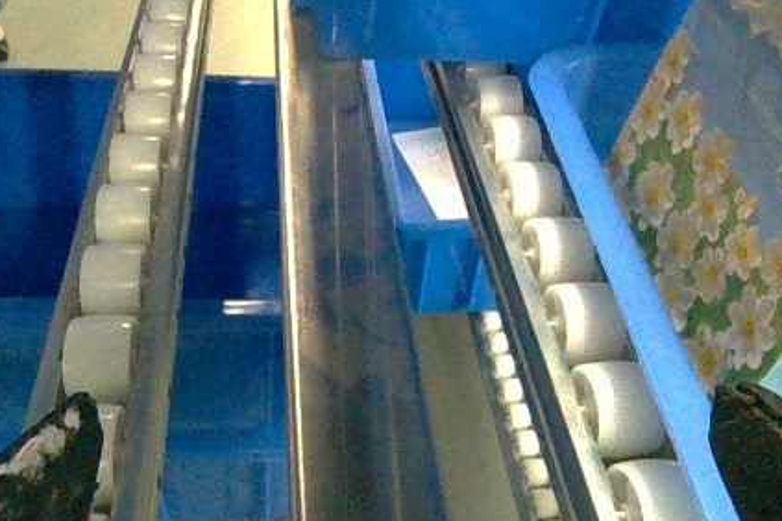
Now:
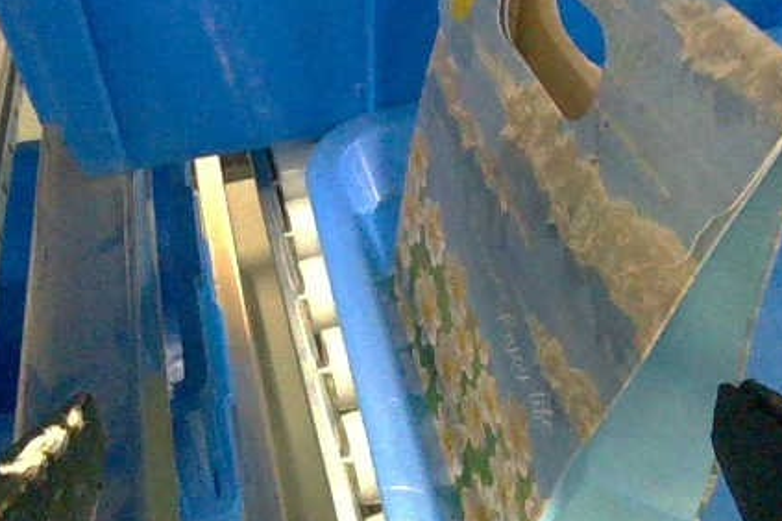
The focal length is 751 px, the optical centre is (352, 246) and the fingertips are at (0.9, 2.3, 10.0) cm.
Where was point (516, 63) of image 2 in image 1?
out of view
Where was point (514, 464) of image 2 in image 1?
[776, 294]
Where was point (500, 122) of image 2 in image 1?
out of view
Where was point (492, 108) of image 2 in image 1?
out of view
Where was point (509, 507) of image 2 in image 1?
[757, 336]
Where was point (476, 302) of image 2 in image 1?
[745, 164]
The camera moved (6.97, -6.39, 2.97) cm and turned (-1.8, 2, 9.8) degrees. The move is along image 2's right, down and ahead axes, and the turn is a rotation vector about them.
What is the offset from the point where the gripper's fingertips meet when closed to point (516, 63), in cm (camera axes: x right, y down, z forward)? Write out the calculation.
Match in image 1: out of view, so can't triangulate
Depth ≈ 16.1 cm
Right of the camera = (x - centre x) × depth / focal length = (516 - 352) × 16.1 / 751 = 3.5 cm
Down from the camera = (y - centre y) × depth / focal length = (63 - 246) × 16.1 / 751 = -3.9 cm
From the fingertips = (right, down, depth) - fingertips = (3.5, -3.9, 16.1) - (0.9, 2.3, 10.0) = (2.6, -6.2, 6.1) cm
Between the fingers? no
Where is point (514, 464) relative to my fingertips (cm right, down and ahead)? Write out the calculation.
Match in image 1: (776, 294)
Lens distortion: small
Without the rotation = (776, 294) rotated by (1.8, -2, -9.8) degrees = (742, 201)
Disparity in y = 201 - 464 = -263 px
Pixels from centre = 201 - 246 = -45 px
Depth = (focal length × move down - pixels from centre × move ahead) / disparity = (751 × (-6.39) - (-45) × 2.97) / (-263) = (-4798.89 - (-133.65)) / (-263) = -4665.24 / (-263) = 17.7 cm
Right of the camera = (x - centre x) × depth / focal length = (514 - 352) × 17.7 / 751 = 3.8 cm
Down from the camera = (y - centre y) × depth / focal length = (464 - 246) × 17.7 / 751 = 5.1 cm
From the fingertips = (right, down, depth) - fingertips = (3.8, 5.1, 17.7) - (0.9, 2.3, 10.0) = (2.9, 2.8, 7.7) cm
Between the fingers? no
